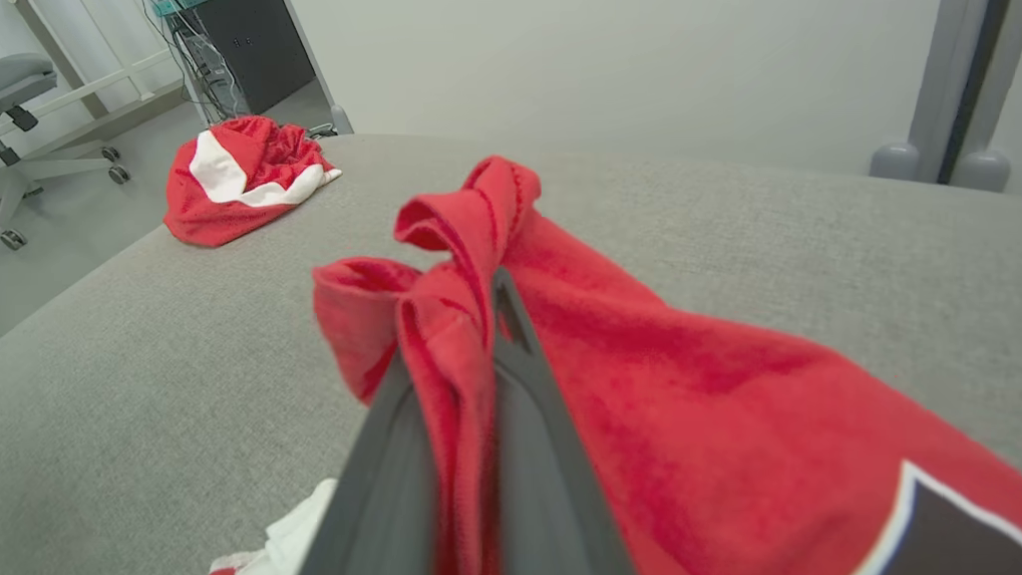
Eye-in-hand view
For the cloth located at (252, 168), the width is 0.17 m.
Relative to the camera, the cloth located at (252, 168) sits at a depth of 0.44 m.
